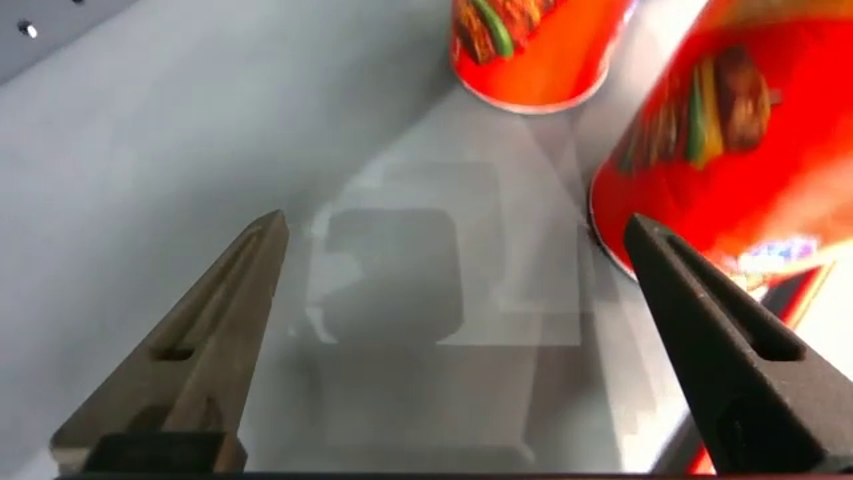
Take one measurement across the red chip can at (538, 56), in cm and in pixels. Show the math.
Real size ≈ 5.9 cm
Edge pixels: (451, 56), (608, 56)
Size in the image = 608 − 451 = 157 px
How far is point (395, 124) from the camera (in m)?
0.171
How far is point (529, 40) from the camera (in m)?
0.144
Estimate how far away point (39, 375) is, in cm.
13.7
